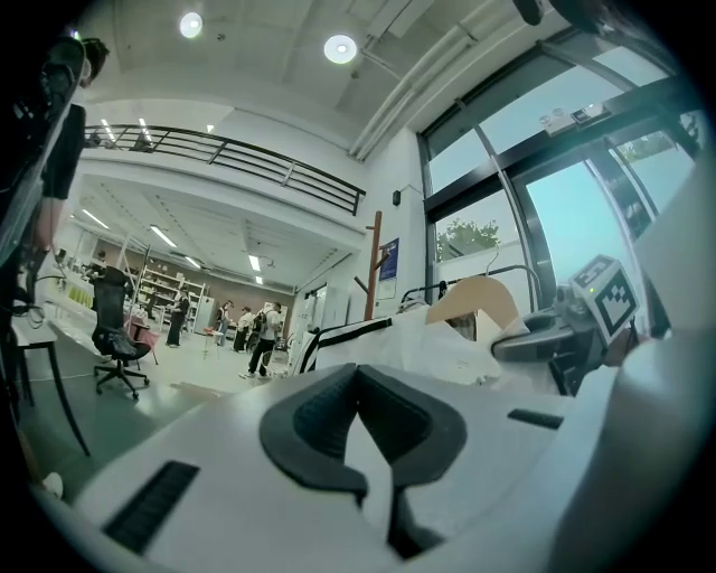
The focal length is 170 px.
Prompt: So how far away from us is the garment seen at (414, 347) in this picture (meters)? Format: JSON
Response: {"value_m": 0.19}

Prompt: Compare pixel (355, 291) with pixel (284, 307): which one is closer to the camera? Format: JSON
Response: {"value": "pixel (355, 291)"}

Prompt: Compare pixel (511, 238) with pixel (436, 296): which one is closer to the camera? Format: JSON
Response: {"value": "pixel (511, 238)"}

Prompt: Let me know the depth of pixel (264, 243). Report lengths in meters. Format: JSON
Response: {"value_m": 3.46}

